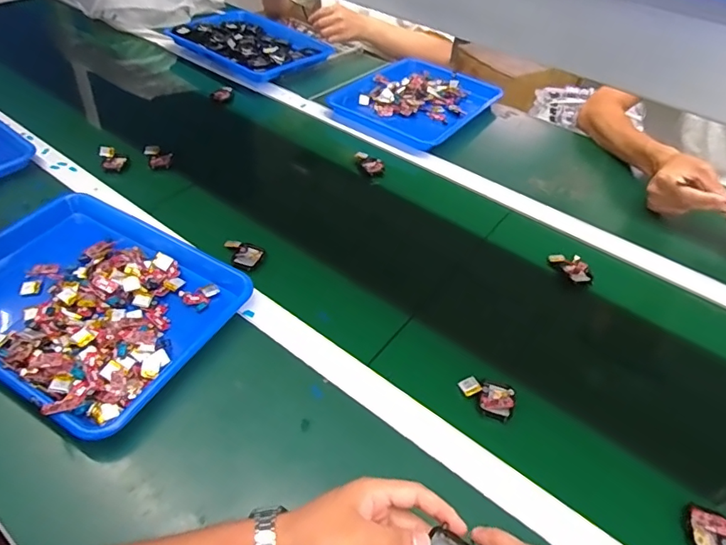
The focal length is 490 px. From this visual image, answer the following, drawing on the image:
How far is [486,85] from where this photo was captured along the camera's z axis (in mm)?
1008

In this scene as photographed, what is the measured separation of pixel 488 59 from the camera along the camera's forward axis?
2392mm

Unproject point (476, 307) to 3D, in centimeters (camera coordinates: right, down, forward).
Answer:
(29.4, 9.3, 131.3)

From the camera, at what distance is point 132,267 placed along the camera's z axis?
588 mm

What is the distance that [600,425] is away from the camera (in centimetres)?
116.7

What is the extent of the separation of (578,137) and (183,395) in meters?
0.85

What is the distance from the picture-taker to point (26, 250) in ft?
2.02

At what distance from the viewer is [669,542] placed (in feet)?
1.53

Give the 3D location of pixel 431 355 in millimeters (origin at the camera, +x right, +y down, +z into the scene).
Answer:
(77, 96, 574)

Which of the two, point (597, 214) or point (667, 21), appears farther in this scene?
point (597, 214)

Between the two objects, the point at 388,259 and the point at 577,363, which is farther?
the point at 388,259

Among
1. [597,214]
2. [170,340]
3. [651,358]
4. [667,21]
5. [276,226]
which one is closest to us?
[667,21]

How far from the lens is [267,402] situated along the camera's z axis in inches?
19.89

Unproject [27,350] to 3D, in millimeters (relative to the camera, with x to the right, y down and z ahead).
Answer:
(-352, 81, 494)

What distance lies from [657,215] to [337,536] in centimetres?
74.1

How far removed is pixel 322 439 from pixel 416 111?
27.05 inches

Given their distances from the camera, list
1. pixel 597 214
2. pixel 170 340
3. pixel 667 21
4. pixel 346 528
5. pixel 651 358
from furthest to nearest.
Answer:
pixel 651 358
pixel 597 214
pixel 170 340
pixel 346 528
pixel 667 21

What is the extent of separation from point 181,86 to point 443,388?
1.12m

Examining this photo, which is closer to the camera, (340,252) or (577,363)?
(577,363)

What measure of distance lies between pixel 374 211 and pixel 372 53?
38.7cm

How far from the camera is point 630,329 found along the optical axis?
3.686 feet

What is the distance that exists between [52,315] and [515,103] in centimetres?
198.5

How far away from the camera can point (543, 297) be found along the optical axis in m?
1.18
